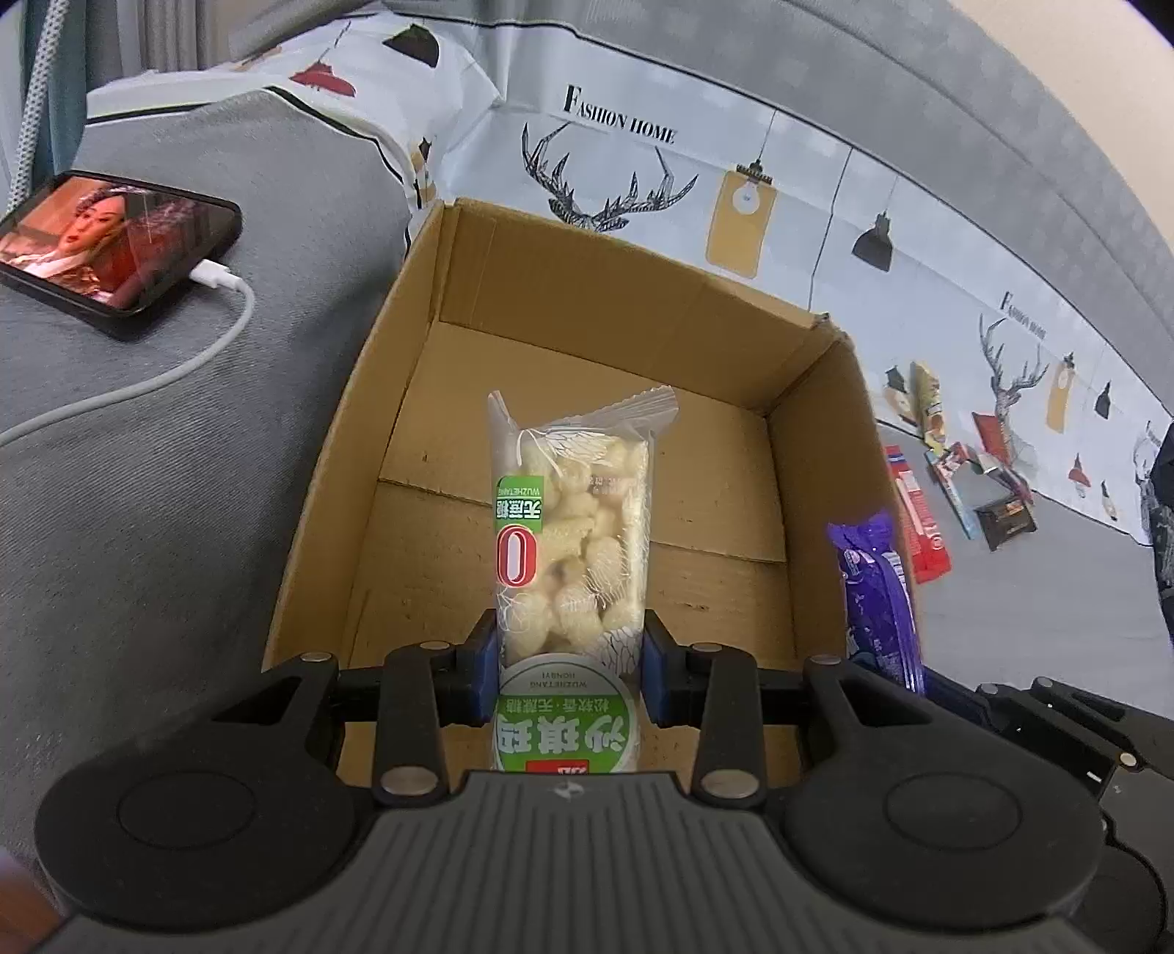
1. Looking at the picture, what's the actual width of the green label at pixel (x=519, y=494), in centimetres? Number only.
1.1
2. Find which of the green label at pixel (x=519, y=494) and the cardboard box at pixel (x=564, y=319) lies farther from the camera.
cardboard box
